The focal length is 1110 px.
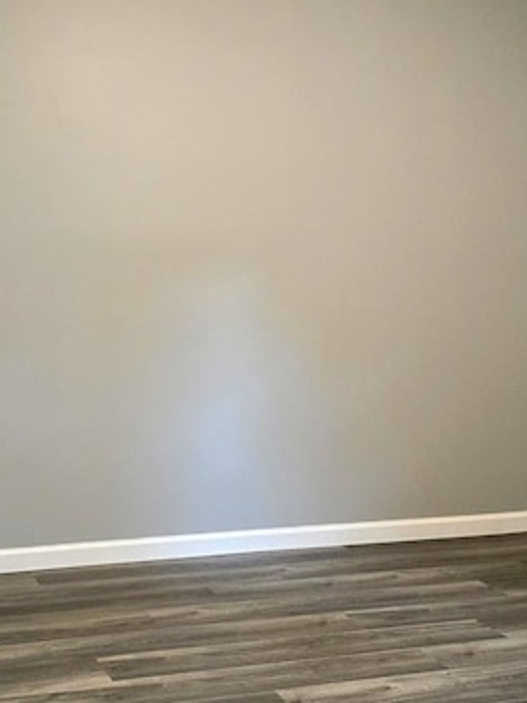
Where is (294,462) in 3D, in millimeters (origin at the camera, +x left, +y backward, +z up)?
(-127, -4752, -476)

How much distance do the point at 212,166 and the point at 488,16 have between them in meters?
1.43

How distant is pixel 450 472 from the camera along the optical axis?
5.08m

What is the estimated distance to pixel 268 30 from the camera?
453 cm

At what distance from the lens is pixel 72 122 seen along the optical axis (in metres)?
4.25

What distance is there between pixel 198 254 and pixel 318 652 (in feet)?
5.53

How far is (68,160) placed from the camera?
14.0 feet

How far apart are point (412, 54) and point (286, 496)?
1944 mm

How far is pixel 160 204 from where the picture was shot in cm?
442

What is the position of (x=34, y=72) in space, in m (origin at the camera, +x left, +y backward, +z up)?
(0.87, -4.18, 1.05)

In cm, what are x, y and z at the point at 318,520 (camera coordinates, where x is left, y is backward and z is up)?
(-23, -484, -74)

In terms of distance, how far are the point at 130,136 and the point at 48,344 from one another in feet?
2.87

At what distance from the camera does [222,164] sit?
177 inches

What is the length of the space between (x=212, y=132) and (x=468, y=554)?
209 cm

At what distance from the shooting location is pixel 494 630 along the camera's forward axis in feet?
12.8

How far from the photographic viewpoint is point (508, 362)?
5137 millimetres

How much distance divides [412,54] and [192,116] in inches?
40.4

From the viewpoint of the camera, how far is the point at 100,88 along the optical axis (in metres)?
4.28

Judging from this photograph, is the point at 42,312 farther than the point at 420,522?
No

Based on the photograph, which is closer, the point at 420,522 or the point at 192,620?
the point at 192,620

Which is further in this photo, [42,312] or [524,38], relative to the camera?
[524,38]
